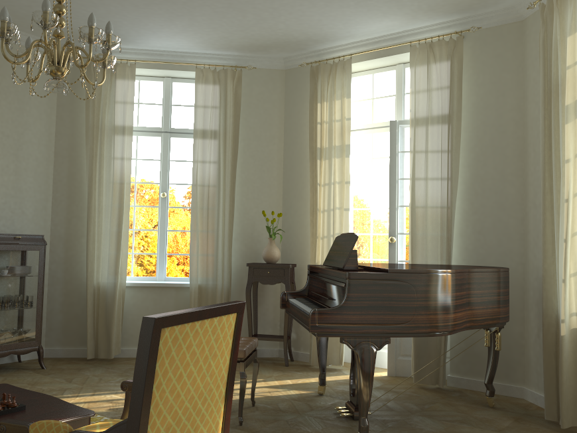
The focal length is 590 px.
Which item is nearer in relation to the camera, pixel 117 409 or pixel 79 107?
pixel 117 409

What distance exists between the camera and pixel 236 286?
276 inches

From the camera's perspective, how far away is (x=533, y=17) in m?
5.37

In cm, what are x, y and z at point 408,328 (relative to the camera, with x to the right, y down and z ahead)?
(81, 75, 398)

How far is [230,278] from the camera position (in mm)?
6866

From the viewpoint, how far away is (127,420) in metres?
1.85

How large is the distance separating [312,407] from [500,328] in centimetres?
170

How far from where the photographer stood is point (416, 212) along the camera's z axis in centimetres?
583

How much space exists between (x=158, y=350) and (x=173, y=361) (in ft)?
0.38

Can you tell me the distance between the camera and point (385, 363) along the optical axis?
21.4 feet

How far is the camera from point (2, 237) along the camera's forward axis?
18.8 feet

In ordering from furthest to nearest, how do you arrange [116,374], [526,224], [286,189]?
[286,189] > [116,374] > [526,224]

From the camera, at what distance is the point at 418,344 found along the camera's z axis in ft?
18.7

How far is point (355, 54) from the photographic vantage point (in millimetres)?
6409

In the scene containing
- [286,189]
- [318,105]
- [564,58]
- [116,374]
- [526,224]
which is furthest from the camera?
[286,189]

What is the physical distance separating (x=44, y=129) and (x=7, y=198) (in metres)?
0.91

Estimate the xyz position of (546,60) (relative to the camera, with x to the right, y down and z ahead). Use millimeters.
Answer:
(2104, -1274, 4823)

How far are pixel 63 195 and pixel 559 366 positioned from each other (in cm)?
535

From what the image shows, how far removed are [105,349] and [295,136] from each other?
10.8ft

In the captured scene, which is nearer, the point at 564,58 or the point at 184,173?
the point at 564,58

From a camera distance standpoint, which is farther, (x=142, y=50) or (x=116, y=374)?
(x=142, y=50)

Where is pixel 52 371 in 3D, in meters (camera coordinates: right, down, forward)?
(-2.41, 1.57, 5.97)

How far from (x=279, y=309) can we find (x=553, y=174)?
355cm
